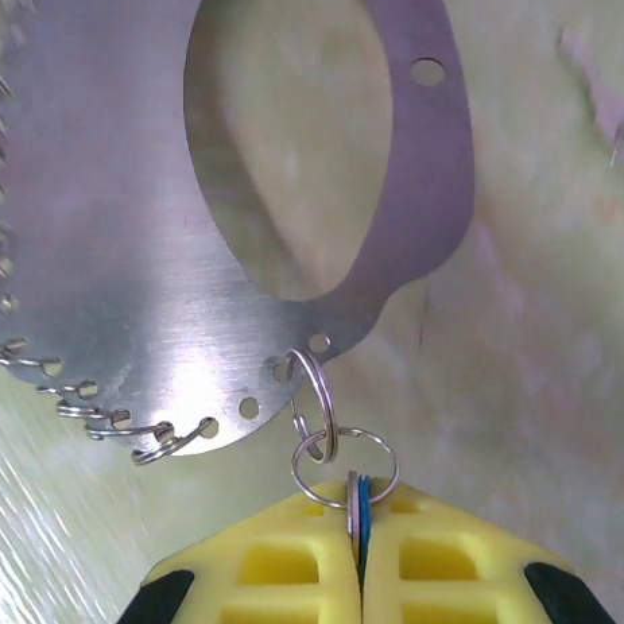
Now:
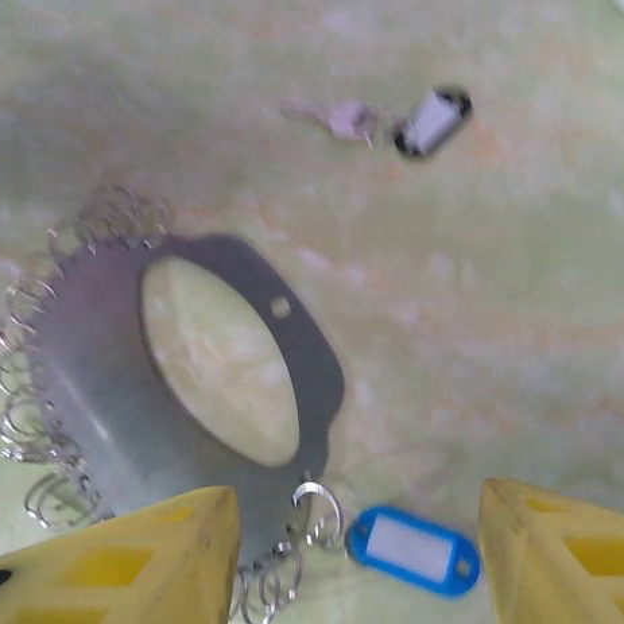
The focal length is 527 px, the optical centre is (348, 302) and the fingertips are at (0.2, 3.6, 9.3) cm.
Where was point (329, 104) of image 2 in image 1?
[606, 81]
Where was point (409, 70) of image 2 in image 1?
out of view
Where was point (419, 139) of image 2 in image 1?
out of view
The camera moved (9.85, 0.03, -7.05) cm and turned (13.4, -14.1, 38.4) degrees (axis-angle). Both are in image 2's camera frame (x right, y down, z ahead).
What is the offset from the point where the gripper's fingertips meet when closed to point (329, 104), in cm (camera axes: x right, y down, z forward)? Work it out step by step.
In image 1: (606, 81)
Lens distortion: small
Corrected for the turn = (606, 81) rotated by (-13.4, 14.1, -38.4) degrees = (573, 39)
Disparity in x = 573 - 329 = 244 px
Pixels from centre = 573 - 348 = 225 px
Depth = (focal length * move right - pixels from centre * move ahead) / disparity = (527 * 9.85 - 225 * (-7.05)) / 244 = (5190.95 - (-1586.25)) / 244 = 6777.2 / 244 = 27.8 cm
Right of the camera = (x - centre x) * depth / focal length = (329 - 348) * 27.8 / 527 = -1.0 cm
Down from the camera = (y - centre y) * depth / focal length = (104 - 302) * 27.8 / 527 = -10.4 cm
From the fingertips = (right, down, depth) - fingertips = (-1.0, -10.4, 27.8) - (0.2, 3.6, 9.3) = (-1.2, -14.0, 18.5) cm
Is that point where the fingertips would close? no
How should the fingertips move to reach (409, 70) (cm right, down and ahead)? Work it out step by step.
In image 1: out of view, so can't triangulate
Estimated depth: about 28.1 cm
Right of the camera = (x - centre x) * depth / focal length = (409 - 348) * 28.1 / 527 = 3.3 cm
Down from the camera = (y - centre y) * depth / focal length = (70 - 302) * 28.1 / 527 = -12.4 cm
From the fingertips = (right, down, depth) - fingertips = (3.3, -12.4, 28.1) - (0.2, 3.6, 9.3) = (3.1, -16.0, 18.8) cm
Is that point where the fingertips would close? no
